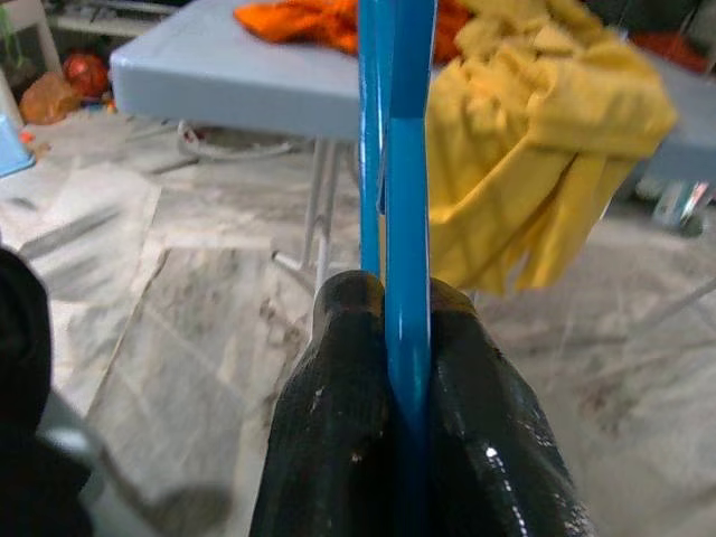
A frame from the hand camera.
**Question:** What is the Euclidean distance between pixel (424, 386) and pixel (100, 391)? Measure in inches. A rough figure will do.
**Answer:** 39 inches

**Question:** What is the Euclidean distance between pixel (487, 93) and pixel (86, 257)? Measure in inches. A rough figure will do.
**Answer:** 43 inches

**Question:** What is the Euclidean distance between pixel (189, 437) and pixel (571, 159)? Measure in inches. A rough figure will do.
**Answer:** 31 inches

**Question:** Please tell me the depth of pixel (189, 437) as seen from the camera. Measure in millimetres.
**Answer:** 840 millimetres

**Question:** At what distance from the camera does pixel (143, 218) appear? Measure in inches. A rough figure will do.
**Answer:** 50 inches

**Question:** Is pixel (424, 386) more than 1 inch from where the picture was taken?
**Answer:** yes

